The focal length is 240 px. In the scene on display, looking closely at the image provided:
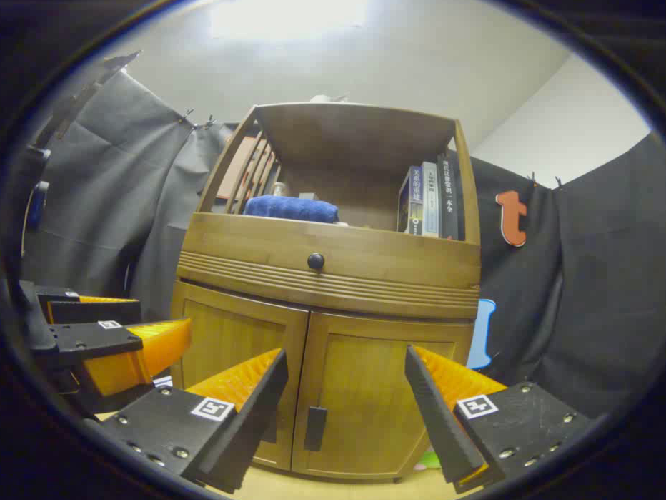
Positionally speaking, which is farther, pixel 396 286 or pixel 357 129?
pixel 357 129

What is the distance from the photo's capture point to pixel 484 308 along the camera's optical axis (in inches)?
28.09

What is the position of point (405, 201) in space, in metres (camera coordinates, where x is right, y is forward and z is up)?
(0.203, 0.610, 0.157)

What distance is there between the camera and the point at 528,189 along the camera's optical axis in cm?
83.8

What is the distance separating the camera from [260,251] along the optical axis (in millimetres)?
371

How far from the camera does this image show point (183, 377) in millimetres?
316

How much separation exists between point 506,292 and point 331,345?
799mm

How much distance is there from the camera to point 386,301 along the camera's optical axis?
1.085 feet

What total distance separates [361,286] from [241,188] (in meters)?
0.586

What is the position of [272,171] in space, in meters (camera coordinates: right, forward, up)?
(-0.244, 0.848, 0.357)

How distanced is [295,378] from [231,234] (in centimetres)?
29.7

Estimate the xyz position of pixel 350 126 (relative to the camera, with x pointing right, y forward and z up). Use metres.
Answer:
(0.051, 0.644, 0.453)

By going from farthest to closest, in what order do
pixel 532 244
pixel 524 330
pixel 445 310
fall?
pixel 532 244, pixel 524 330, pixel 445 310

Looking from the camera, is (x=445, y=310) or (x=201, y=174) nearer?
(x=445, y=310)

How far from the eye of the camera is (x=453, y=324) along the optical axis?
32.0cm

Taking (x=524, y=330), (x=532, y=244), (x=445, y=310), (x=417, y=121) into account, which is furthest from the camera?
(x=532, y=244)

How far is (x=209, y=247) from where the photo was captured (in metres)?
0.377

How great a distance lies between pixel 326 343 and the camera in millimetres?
324

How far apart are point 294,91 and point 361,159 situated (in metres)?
1.984

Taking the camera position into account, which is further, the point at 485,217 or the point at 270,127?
the point at 485,217

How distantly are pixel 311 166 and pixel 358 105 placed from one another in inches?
15.48

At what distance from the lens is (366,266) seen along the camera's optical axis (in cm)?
35.2
